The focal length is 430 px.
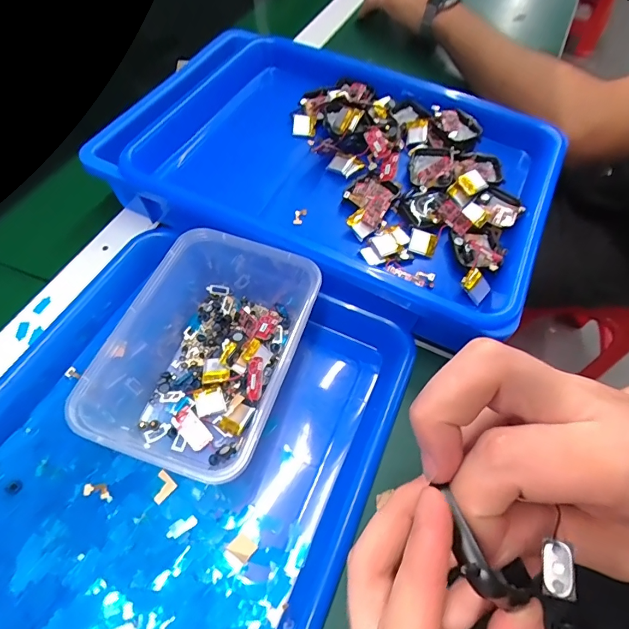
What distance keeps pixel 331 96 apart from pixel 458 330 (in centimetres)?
25.3

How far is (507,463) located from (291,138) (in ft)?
1.169

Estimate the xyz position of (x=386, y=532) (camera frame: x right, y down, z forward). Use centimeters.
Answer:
(2.6, 7.9, 15.5)

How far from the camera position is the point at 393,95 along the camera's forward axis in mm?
430

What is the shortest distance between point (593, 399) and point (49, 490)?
0.997 ft

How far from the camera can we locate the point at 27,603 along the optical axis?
9.38 inches

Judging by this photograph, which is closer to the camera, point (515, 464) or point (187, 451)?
point (515, 464)

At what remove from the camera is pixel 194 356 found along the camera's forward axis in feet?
1.058

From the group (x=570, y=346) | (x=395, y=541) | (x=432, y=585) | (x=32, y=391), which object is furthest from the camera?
(x=570, y=346)

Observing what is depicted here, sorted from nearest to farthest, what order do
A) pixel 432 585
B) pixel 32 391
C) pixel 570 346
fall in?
1. pixel 432 585
2. pixel 32 391
3. pixel 570 346

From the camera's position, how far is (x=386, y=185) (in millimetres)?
371

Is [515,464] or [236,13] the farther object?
[236,13]

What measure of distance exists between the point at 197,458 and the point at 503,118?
1.319 ft

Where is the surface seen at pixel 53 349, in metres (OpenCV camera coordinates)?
(-0.189, 0.025, 0.309)

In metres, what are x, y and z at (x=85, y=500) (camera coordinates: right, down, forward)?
(-0.145, 0.118, 0.270)

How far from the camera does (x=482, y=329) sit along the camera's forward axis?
0.288 m

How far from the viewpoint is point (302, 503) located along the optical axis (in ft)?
0.921

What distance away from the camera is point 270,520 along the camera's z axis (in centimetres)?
27.3

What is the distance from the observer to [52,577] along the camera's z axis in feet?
0.806

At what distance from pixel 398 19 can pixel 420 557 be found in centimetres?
68.2

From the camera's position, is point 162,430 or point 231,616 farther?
point 162,430

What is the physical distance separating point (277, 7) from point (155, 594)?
4.531 feet

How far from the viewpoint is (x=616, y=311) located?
2.510ft
